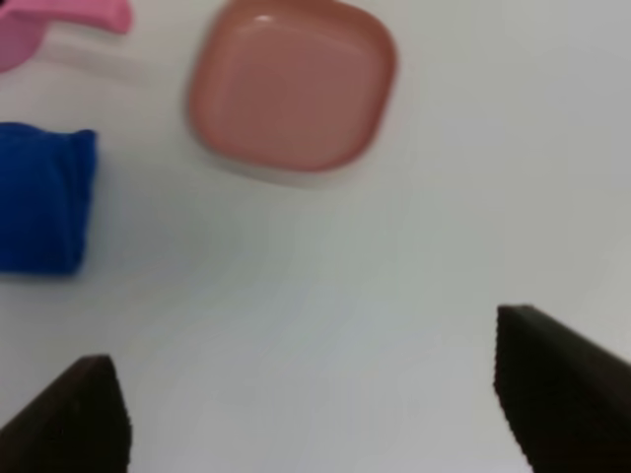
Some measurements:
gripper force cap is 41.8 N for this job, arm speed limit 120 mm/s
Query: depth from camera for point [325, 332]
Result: 38.0cm
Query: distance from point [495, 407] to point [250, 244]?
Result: 18.5cm
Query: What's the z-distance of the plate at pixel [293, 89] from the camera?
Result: 43.8cm
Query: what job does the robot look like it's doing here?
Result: probably tabletop pick and place
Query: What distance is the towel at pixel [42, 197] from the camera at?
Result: 38.1cm
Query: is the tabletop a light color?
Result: yes, it's pale
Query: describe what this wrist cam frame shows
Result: A blurry view of a pale tabletop with a pinkish square dish at the top, a dark blue cloth-like item at the left, part of a bright pink item in the top left corner, and two dark gripper fingers at the bottom.
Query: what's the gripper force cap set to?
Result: The gripper force cap is 41.8 N.
